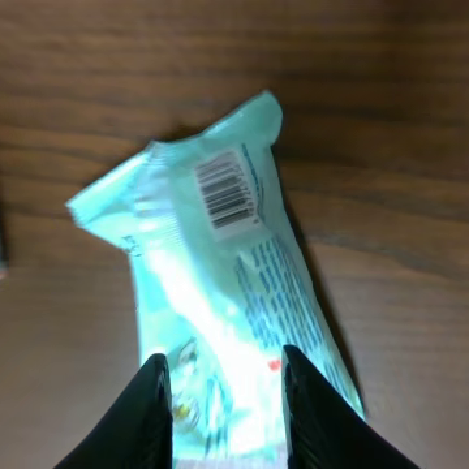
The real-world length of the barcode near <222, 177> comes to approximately 3 centimeters.
